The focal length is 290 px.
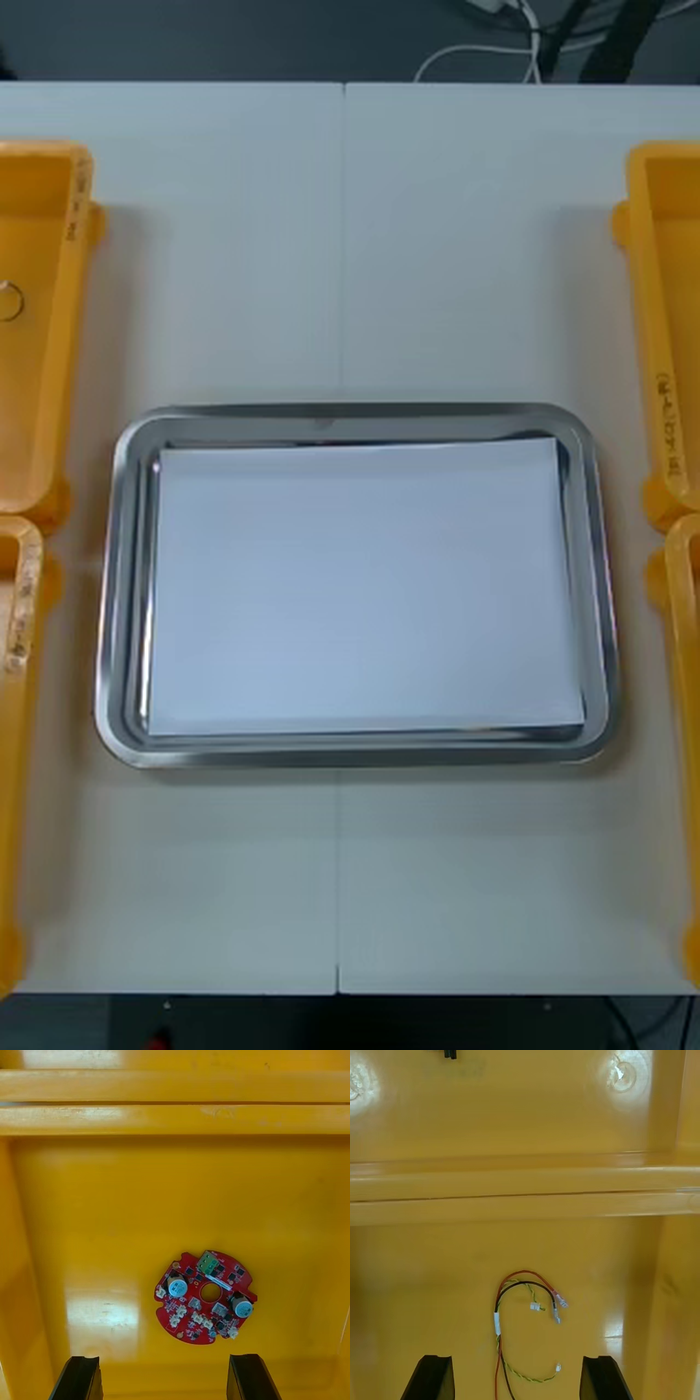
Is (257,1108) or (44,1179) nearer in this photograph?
(257,1108)

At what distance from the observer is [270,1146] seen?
226mm

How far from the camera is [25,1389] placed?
9.24 inches

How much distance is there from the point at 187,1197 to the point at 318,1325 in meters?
0.191

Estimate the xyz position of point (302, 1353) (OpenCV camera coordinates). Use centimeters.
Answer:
(13.4, 13.6, 30.0)

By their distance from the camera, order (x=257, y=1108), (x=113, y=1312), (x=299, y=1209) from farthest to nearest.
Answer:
(x=113, y=1312), (x=299, y=1209), (x=257, y=1108)

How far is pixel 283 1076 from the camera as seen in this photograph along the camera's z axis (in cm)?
15.1

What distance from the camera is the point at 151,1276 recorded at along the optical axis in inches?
10.17

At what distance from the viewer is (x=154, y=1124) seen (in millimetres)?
156

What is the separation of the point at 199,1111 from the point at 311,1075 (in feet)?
0.200

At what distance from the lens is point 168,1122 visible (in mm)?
156

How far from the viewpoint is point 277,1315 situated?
0.281m

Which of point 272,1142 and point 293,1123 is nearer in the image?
point 293,1123

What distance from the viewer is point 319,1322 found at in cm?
28.7

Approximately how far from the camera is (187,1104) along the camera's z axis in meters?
0.153

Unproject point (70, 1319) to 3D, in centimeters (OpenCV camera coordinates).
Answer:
(-10.1, 9.2, 27.1)

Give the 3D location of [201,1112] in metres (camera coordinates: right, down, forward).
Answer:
(0.014, -0.060, 0.155)

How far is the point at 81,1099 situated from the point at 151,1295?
0.178 meters

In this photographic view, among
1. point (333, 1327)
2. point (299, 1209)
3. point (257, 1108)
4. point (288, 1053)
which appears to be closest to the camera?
point (257, 1108)

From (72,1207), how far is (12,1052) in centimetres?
11.5

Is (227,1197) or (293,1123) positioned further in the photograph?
(227,1197)

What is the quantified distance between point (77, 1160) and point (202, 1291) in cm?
15.5
